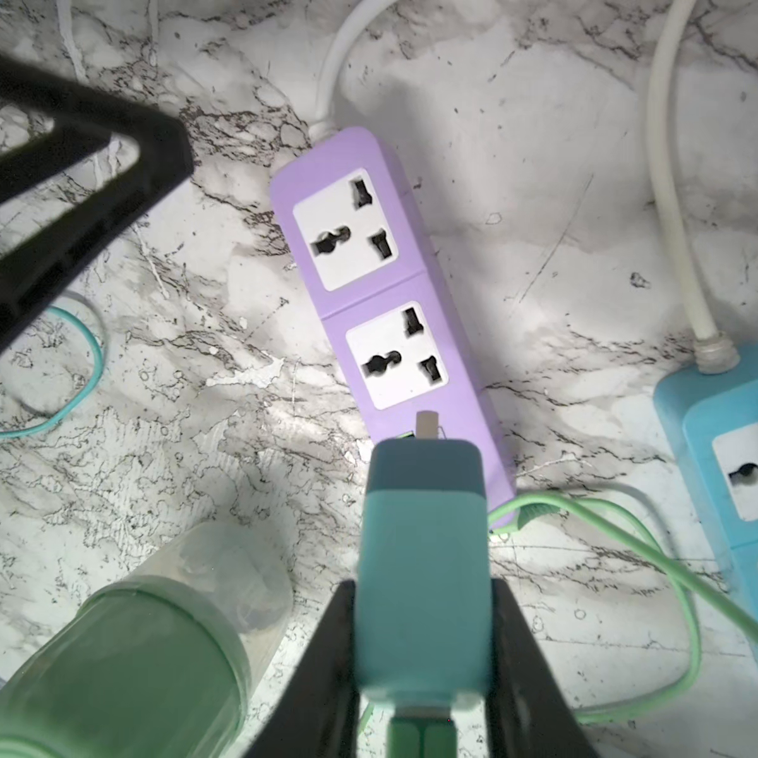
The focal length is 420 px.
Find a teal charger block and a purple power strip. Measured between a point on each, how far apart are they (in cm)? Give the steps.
Teal charger block: at (421, 609), depth ≈ 7.7 cm
Purple power strip: at (409, 280), depth ≈ 16.3 cm
Difference in the image plane ≈ 7.2 cm
Depth difference = 16.3 - 7.7 = 8.6 cm
Distance = sqrt(difference in the image plane^2 + depth difference^2) = sqrt(7.2^2 + 8.6^2) = 11.2 cm
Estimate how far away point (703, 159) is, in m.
0.16
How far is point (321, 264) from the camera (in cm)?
16.5
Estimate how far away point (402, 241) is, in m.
0.16
